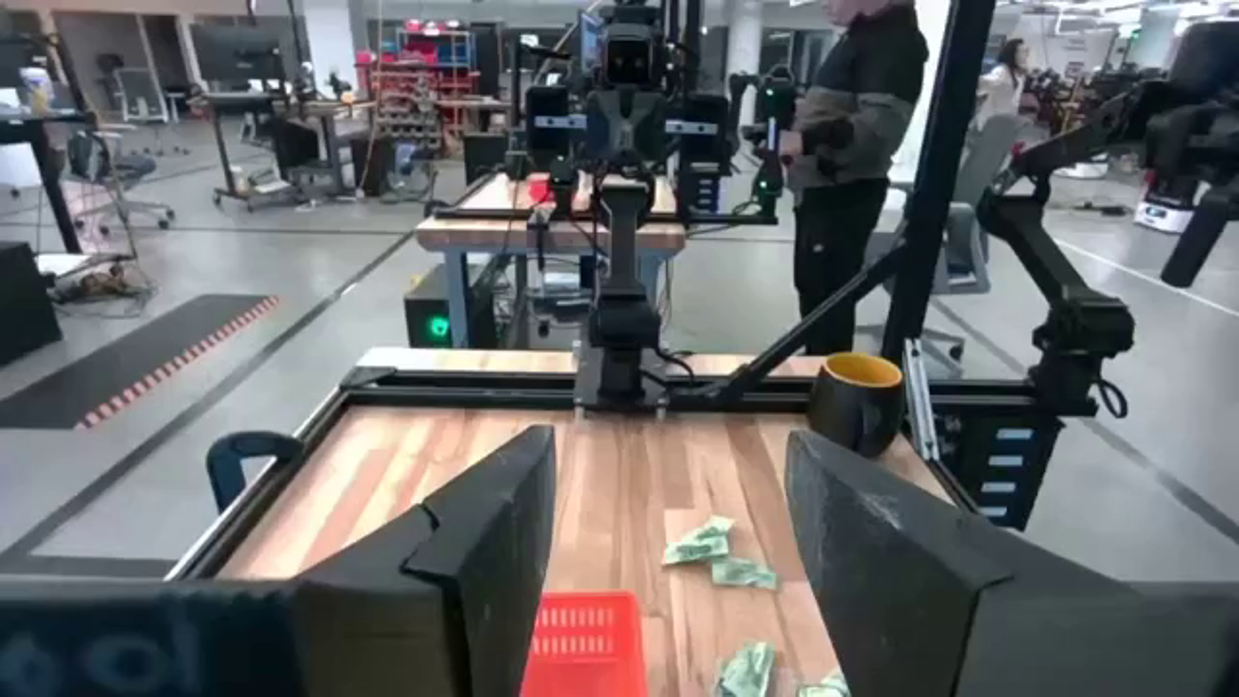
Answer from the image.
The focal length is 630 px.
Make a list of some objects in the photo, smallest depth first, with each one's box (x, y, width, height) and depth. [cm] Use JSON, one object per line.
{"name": "red plastic basket", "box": [523, 591, 124, 106], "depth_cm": 46.8}
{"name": "black and yellow mug", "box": [807, 352, 97, 107], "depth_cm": 67.6}
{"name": "black computer tower", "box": [405, 263, 94, 85], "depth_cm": 229.9}
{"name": "gray office chair", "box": [865, 114, 159, 264], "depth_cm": 245.2}
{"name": "black floor mat", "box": [0, 294, 277, 136], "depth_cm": 254.0}
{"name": "black computer monitor", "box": [192, 23, 95, 58], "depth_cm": 429.5}
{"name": "red shelving rack", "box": [356, 27, 122, 126], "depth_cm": 439.2}
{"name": "black computer tower", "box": [348, 132, 47, 65], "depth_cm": 485.7}
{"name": "gray office chair", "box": [114, 68, 74, 89], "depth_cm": 487.5}

